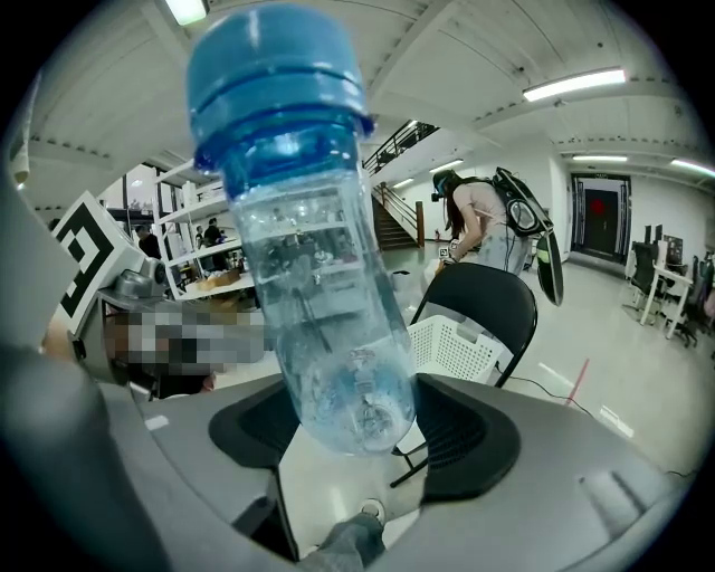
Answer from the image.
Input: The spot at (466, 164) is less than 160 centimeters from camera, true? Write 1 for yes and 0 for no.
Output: 0
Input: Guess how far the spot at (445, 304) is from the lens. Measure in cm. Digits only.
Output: 60.3
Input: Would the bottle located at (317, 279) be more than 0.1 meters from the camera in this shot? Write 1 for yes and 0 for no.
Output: 0
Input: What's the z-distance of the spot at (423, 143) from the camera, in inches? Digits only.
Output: 122.4
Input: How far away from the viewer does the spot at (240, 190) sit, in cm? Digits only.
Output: 4.7
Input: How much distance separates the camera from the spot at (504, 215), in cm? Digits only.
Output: 72.6
